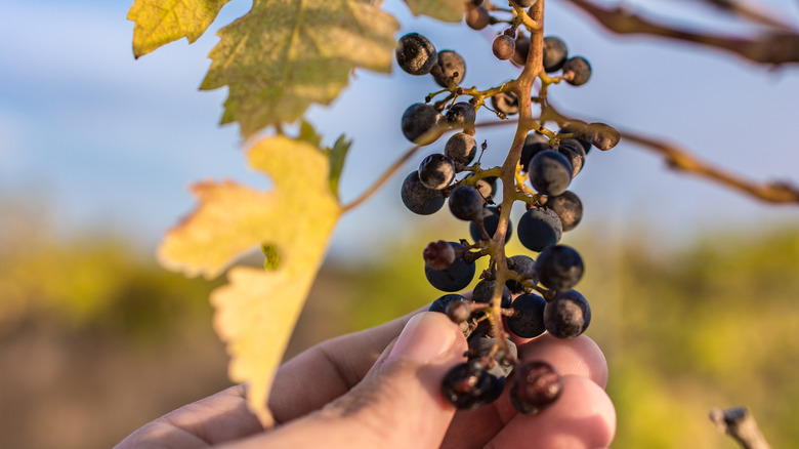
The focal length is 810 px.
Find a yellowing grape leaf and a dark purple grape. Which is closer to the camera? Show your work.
Yellowing grape leaf: pixel (284, 247), depth ≈ 17.6 cm
Dark purple grape: pixel (470, 385), depth ≈ 20.2 cm
Depths: 17.6 < 20.2
Closer: yellowing grape leaf
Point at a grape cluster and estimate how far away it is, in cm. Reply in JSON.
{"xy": [489, 218], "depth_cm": 23.2}
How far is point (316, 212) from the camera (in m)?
0.178
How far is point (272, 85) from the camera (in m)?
0.175
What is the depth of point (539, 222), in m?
0.216
